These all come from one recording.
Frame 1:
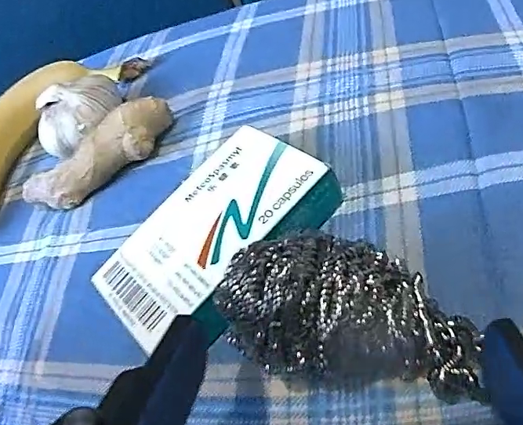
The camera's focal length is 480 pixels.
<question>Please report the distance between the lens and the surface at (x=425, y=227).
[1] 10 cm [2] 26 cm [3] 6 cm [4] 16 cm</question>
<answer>[4]</answer>
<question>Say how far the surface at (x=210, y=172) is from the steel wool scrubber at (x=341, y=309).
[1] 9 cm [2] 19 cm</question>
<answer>[1]</answer>
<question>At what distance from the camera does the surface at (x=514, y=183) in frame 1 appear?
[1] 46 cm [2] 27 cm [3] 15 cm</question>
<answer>[3]</answer>
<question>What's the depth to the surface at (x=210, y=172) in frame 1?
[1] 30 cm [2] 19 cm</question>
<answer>[2]</answer>
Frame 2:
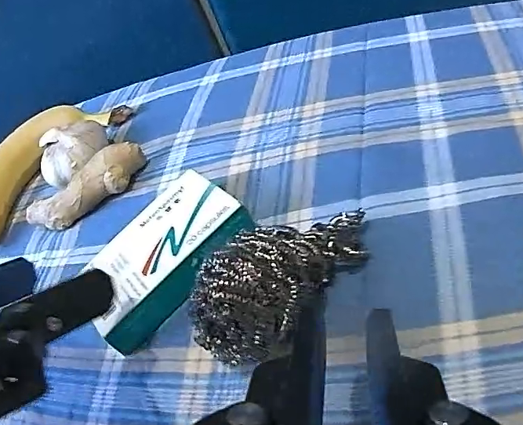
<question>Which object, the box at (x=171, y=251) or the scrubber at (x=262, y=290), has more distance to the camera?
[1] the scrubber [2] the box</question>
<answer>[2]</answer>
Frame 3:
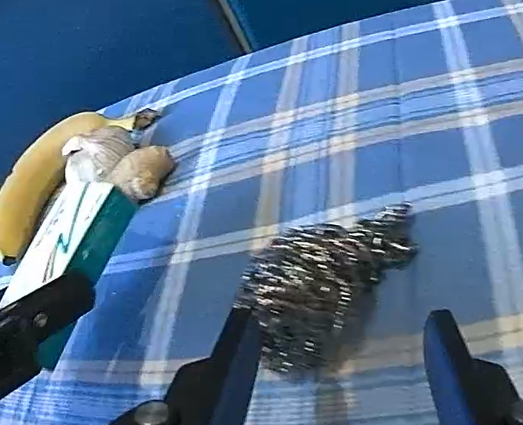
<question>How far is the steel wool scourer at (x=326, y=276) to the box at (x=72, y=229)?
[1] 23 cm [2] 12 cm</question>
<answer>[2]</answer>
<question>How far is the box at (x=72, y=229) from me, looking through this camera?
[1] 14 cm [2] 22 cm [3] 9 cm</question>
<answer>[2]</answer>
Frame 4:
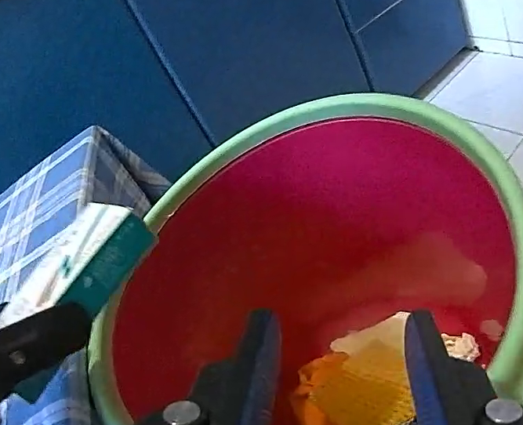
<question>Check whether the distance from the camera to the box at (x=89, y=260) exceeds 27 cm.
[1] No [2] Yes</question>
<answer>[1]</answer>
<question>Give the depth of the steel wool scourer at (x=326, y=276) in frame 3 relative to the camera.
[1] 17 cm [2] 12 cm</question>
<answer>[1]</answer>
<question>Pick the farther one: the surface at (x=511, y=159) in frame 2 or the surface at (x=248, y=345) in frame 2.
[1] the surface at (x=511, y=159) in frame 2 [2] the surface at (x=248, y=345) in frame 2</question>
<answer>[1]</answer>
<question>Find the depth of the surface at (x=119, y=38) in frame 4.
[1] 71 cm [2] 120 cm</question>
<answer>[1]</answer>
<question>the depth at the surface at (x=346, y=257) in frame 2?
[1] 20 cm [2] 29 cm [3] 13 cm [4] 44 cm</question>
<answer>[1]</answer>
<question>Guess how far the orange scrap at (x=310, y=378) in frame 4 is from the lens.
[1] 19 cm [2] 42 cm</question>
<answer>[2]</answer>
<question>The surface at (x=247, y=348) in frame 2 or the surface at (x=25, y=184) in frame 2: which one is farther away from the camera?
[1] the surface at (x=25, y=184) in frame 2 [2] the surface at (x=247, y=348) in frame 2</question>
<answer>[1]</answer>
